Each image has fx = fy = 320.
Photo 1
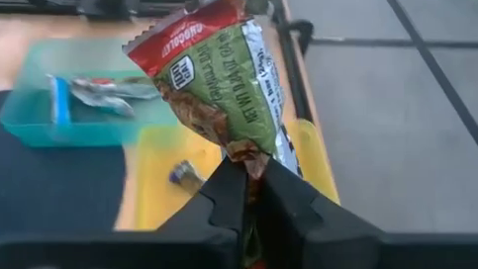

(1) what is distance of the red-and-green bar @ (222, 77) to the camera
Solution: 9.1 cm.
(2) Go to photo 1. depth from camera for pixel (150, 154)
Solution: 48.3 cm.
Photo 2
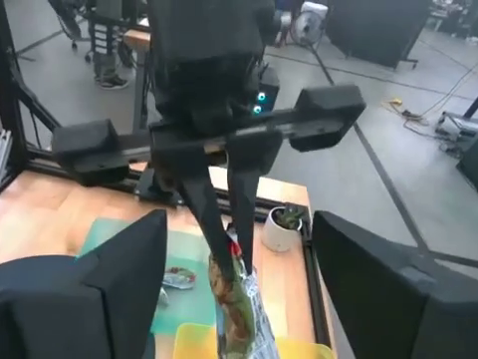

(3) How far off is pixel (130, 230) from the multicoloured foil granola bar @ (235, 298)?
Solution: 10.2 cm.
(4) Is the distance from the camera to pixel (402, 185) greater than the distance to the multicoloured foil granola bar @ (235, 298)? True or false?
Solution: True.
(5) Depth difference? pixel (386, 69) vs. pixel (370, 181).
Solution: 289.2 cm.
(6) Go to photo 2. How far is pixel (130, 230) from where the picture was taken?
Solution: 8.8 cm.
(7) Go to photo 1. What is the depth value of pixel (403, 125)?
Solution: 171.3 cm.
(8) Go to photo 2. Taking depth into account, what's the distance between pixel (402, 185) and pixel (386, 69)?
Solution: 361.0 cm.
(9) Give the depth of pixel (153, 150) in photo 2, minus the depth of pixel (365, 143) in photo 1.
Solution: -144.4 cm.
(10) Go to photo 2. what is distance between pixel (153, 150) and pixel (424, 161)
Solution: 369.8 cm.
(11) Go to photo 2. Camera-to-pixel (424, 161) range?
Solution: 335.3 cm.
